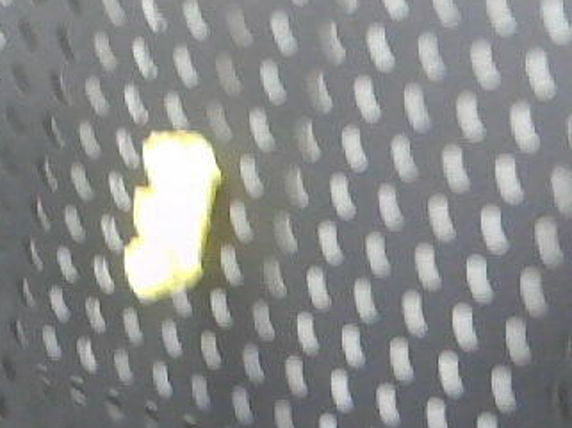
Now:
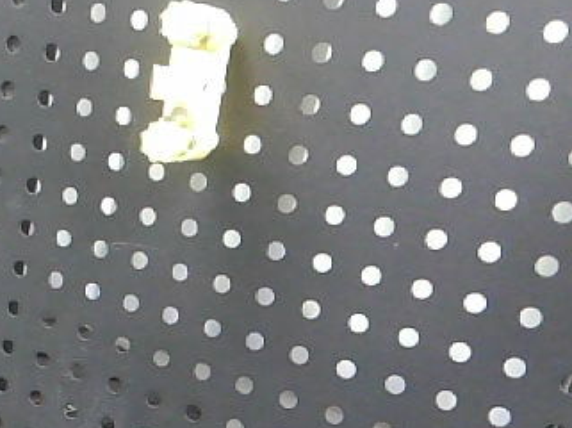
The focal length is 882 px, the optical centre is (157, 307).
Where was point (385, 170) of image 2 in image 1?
[352, 299]
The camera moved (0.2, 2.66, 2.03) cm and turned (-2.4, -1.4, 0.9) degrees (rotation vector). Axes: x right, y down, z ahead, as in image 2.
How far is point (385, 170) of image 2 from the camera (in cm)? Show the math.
In image 1: (352, 299)
Lens distortion: small
Corrected for the turn = (352, 299) rotated by (2.4, 1.4, -0.9) degrees = (375, 259)
Parallax in y = 259 - 170 = 89 px
Pixels from centre = 259 - 307 = -48 px
Depth = (focal length * move down - pixels from centre * move ahead) / parallax = (882 * 2.66 - (-48) * 2.03) / 89 = (2346.12 - (-97.44)) / 89 = 2443.56 / 89 = 27.5 cm
